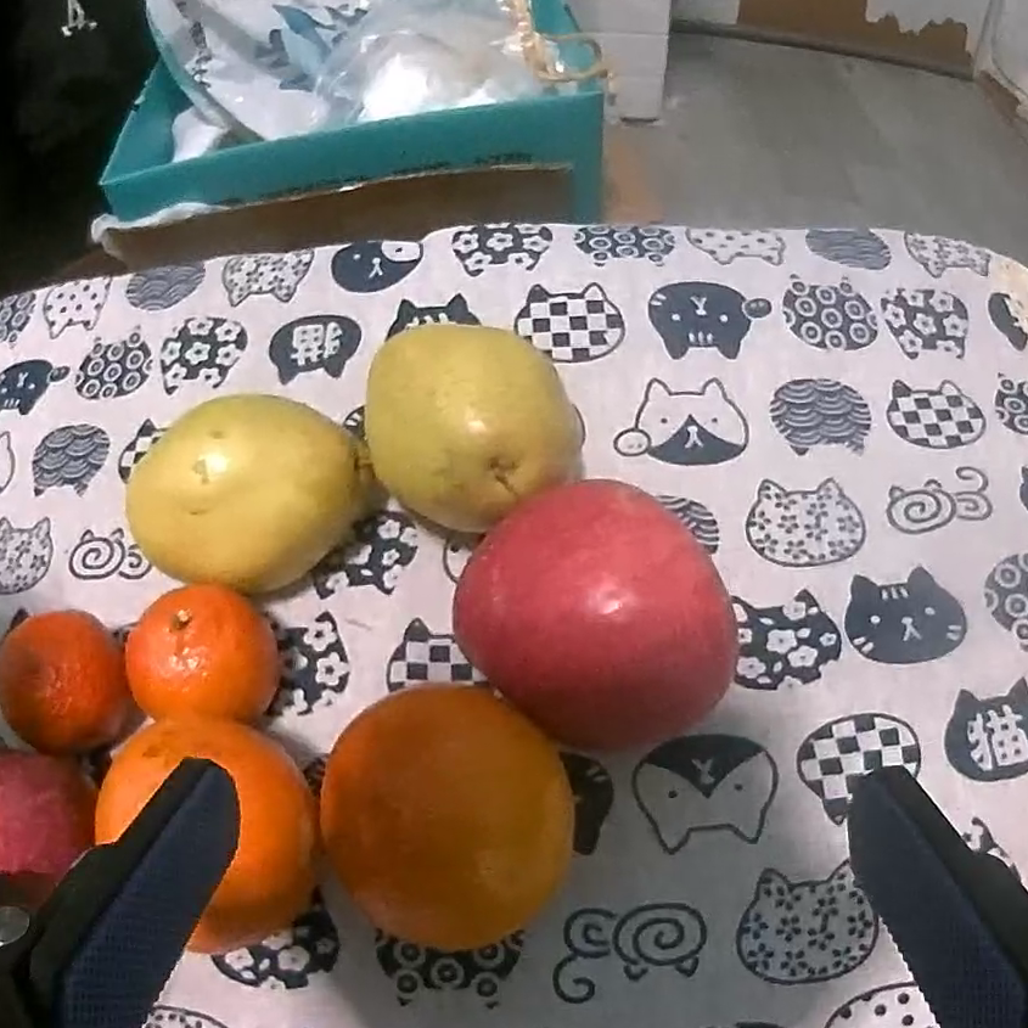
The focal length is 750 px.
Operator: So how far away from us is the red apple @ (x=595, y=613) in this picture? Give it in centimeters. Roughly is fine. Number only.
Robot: 17
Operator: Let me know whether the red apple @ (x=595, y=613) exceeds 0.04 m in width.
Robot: Yes.
